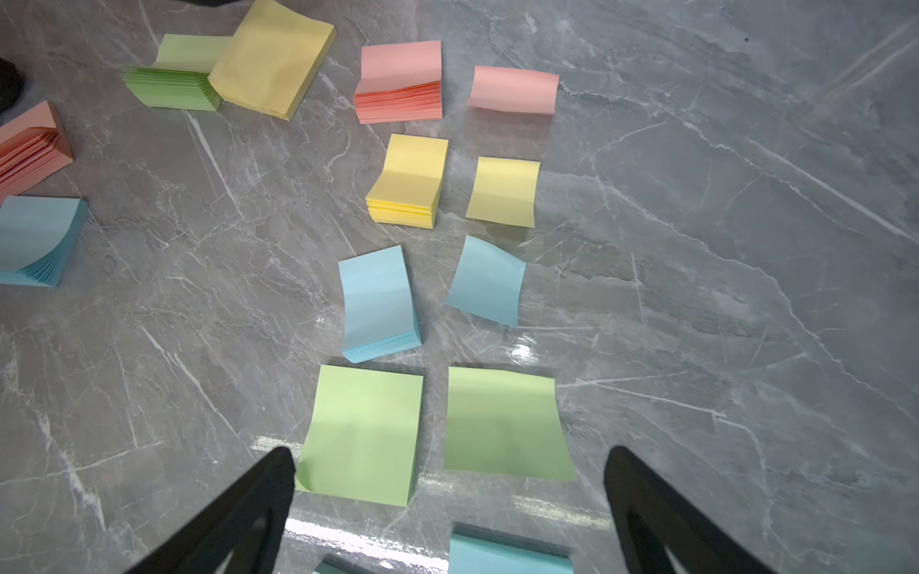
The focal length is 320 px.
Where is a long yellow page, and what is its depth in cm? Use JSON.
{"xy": [279, 46], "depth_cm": 31.0}
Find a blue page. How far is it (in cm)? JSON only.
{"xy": [486, 285], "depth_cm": 25.0}
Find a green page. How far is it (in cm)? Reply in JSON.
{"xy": [505, 437], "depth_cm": 22.1}
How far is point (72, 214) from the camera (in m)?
0.29
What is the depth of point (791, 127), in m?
0.27
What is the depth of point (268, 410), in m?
0.24
